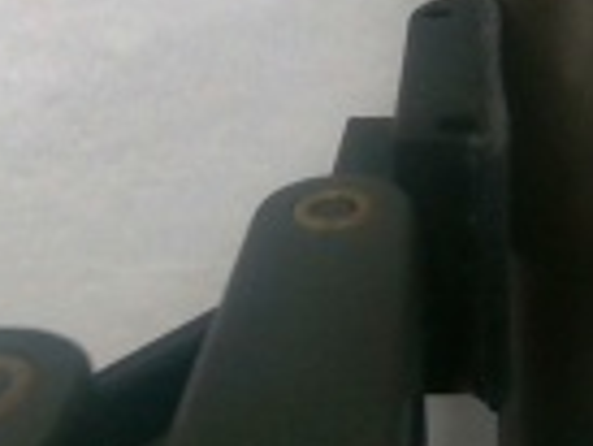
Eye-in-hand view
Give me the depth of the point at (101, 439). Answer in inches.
Around 2.8in
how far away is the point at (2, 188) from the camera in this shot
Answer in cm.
Around 12.3cm
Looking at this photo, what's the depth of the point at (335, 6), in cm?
Around 11.8cm
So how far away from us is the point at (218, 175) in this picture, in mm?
Around 121mm
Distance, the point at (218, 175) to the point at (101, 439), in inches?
Around 2.1in
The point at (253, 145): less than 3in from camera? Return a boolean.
False
